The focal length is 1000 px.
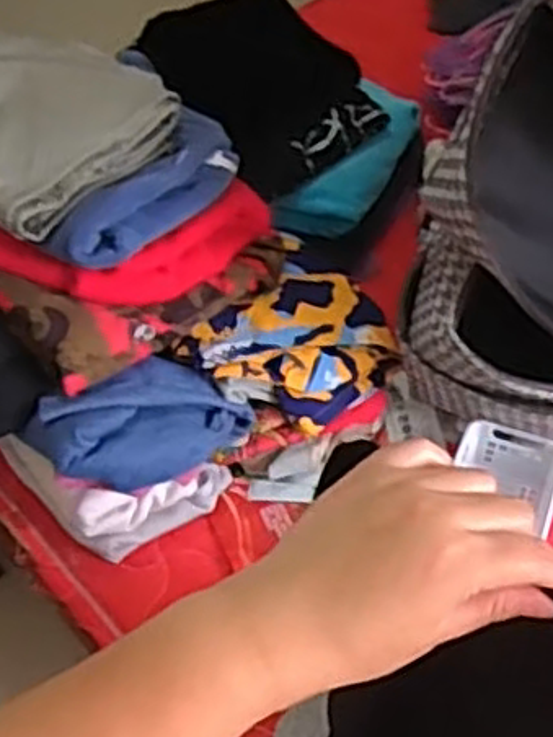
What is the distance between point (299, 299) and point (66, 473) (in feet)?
1.140

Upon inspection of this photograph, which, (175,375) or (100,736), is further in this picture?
(175,375)

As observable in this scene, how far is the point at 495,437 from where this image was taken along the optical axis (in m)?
1.205

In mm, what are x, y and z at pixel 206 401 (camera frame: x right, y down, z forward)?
(-79, 42, 1189)

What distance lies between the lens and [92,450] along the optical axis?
1.141 m

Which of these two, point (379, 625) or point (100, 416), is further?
point (100, 416)

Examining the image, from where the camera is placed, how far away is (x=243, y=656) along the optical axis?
37.7 cm

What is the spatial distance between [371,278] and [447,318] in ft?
1.176

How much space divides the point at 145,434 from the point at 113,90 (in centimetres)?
38.8

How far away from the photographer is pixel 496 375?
3.485ft

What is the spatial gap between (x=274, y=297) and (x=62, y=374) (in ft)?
0.891

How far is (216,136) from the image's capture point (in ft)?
3.953

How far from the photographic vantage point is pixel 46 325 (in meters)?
1.139

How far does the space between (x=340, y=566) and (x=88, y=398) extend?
0.801m

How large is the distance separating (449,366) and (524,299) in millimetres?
145

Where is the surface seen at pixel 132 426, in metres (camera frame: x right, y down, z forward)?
(-0.160, 0.069, 1.165)

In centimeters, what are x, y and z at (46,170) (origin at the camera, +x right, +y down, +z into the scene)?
(-23.7, -20.4, 111.1)

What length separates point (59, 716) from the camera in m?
0.379

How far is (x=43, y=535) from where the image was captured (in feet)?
4.172

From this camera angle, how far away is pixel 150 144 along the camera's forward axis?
1169mm
